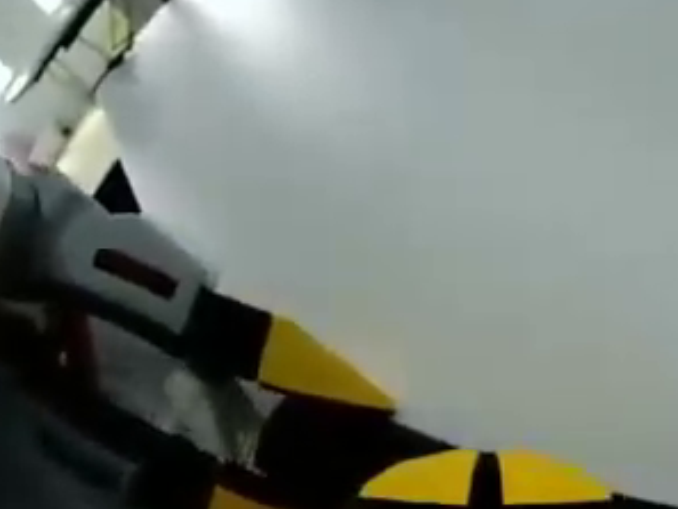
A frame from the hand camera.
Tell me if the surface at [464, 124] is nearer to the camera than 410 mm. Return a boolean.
True
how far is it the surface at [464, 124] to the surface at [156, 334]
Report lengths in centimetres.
About 14.5 cm, straight-line.
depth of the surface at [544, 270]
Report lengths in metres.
The camera is 0.147 m from the surface at [544, 270].
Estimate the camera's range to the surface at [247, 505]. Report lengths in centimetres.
Close to 12.4 cm.
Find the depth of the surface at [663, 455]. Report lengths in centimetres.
About 10.2 cm from the camera.
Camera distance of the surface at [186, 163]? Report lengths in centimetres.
Estimated at 33.2 cm.
